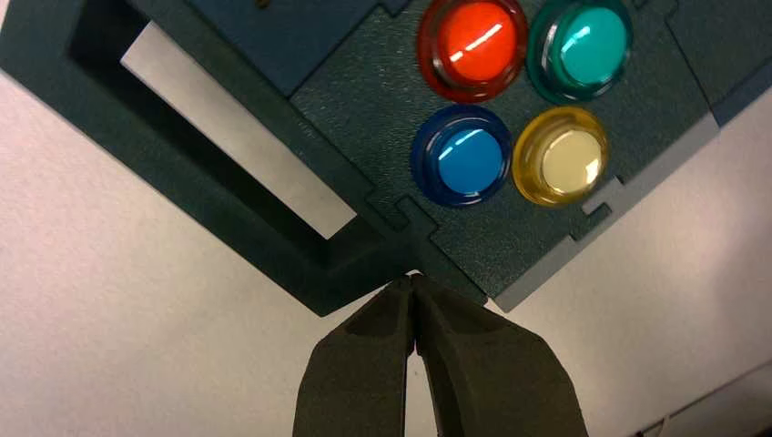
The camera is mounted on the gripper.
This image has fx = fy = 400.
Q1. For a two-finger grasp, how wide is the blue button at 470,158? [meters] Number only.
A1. 0.019

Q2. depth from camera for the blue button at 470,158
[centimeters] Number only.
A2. 11.4

